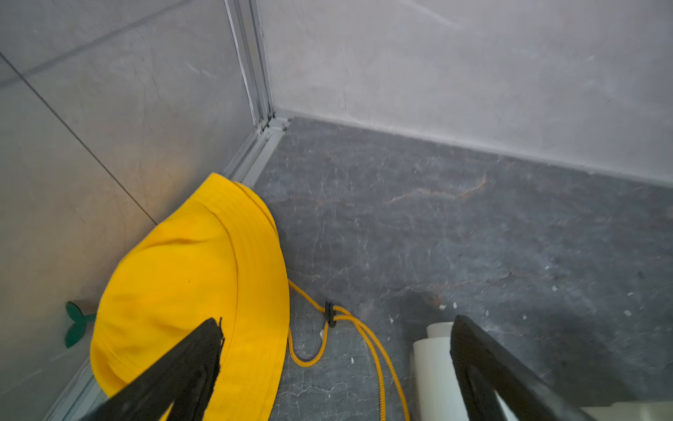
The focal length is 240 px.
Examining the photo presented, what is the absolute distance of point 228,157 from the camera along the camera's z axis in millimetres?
407

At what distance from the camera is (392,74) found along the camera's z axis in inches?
15.33

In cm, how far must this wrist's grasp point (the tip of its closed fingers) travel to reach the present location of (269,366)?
14.6

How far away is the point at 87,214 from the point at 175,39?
0.21 m

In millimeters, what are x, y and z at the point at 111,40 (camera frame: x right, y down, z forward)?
(-213, -142, 222)

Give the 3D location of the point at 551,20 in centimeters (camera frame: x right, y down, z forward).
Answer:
(27.8, -21.8, 30.1)

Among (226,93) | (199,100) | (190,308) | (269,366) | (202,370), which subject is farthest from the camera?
(226,93)

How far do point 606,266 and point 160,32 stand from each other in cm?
58.8

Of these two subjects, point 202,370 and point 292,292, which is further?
point 292,292

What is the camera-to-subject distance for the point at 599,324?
0.25 m

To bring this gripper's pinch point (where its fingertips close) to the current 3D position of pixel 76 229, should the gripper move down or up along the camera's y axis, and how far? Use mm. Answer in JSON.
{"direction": "up", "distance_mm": 25}

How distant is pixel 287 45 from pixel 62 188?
0.34 m

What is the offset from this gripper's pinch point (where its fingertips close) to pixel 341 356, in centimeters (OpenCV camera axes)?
(0.5, 8.6, 12.6)

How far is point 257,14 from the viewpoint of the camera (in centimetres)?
37.1

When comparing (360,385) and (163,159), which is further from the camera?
(163,159)

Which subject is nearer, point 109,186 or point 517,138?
point 109,186

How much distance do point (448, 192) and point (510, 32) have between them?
8.48 inches

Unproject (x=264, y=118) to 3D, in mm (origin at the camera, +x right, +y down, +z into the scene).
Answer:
(-139, -150, 456)

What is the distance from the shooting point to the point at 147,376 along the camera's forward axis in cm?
6.5

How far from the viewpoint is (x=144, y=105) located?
0.26 meters

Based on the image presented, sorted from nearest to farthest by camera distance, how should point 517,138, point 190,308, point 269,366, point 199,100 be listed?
point 269,366
point 190,308
point 199,100
point 517,138

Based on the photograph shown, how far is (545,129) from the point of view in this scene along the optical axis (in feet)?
1.29

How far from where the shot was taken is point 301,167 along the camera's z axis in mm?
370

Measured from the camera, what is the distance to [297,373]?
21.3 cm

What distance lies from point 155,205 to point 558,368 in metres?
0.47

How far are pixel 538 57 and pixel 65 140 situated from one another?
1.819 ft

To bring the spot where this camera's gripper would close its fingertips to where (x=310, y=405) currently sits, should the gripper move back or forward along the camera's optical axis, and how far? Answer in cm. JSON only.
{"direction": "forward", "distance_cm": 10.5}
